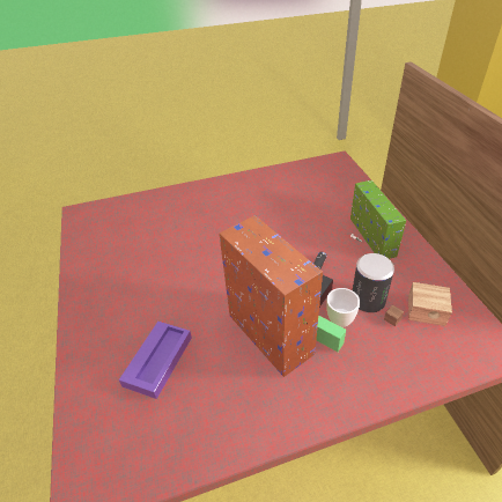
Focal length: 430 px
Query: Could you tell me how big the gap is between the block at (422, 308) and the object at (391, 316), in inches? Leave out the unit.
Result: 0.5
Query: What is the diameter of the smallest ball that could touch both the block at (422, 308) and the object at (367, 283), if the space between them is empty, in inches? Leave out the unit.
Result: 1.9
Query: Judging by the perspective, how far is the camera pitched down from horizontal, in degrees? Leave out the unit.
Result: 44
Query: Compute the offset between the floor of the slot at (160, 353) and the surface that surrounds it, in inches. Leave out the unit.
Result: 0.5
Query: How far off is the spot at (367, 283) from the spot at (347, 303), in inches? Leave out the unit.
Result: 3.0
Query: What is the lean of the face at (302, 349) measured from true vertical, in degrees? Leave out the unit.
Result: 0
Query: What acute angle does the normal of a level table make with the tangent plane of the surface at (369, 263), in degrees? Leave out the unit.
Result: 90
